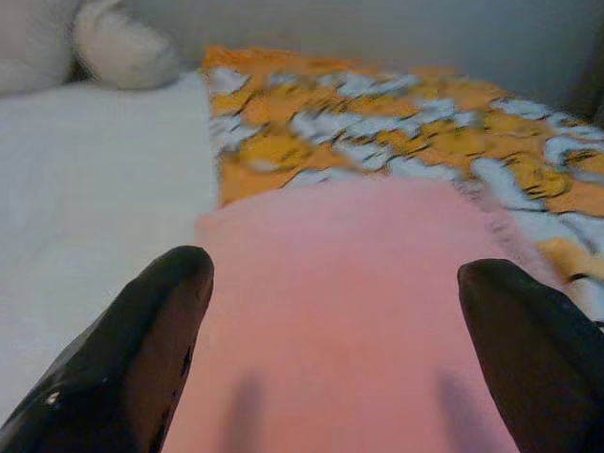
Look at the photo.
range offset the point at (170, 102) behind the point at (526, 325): 709 mm
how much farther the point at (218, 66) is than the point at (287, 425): 756 mm
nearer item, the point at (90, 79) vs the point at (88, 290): the point at (88, 290)
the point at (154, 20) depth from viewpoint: 935 mm
